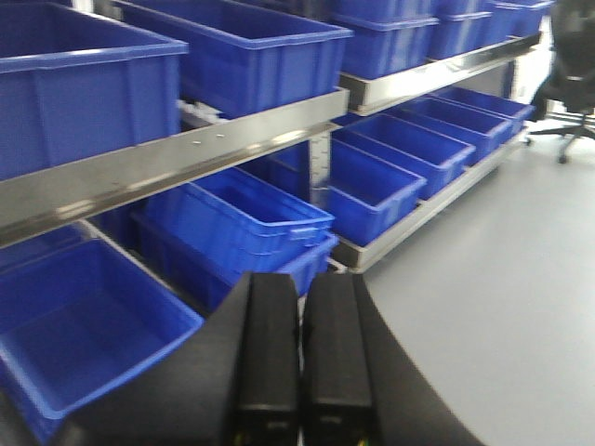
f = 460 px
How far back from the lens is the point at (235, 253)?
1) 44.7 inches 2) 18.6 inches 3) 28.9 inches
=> 1
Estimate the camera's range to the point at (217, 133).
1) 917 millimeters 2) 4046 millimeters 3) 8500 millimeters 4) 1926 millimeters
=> 1
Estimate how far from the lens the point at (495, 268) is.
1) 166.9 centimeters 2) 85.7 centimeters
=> 1
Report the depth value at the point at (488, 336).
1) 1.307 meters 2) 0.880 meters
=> 1
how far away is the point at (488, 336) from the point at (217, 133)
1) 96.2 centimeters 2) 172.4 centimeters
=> 1
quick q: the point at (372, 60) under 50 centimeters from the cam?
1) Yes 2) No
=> 2
